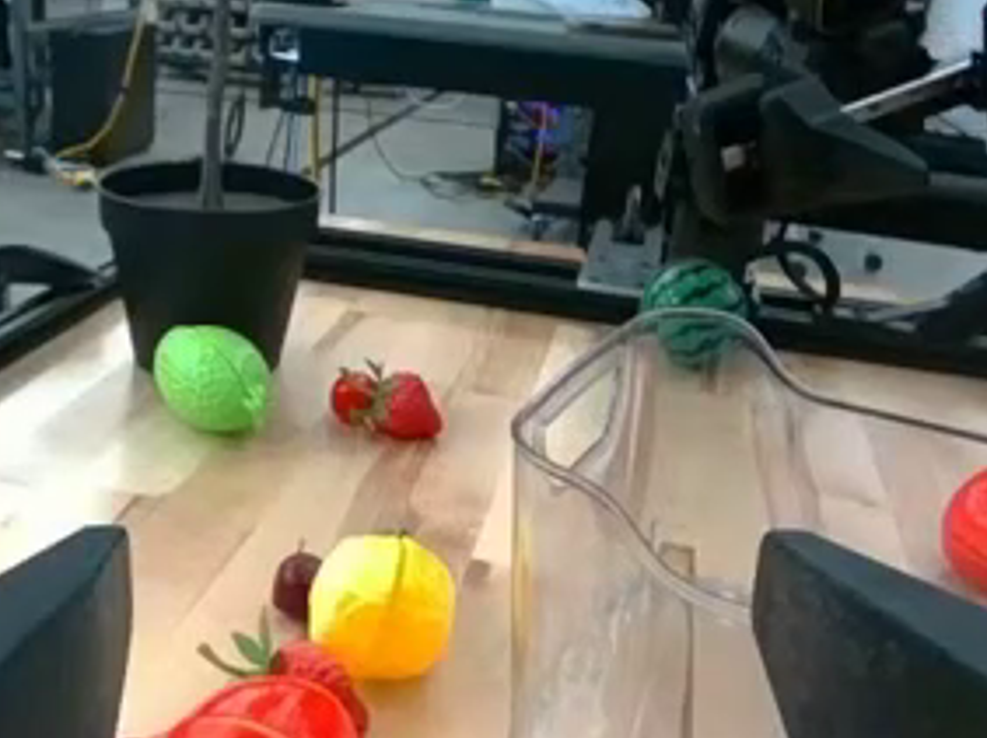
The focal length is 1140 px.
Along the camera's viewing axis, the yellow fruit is 0.376 metres out.
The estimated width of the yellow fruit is 0.048 metres.
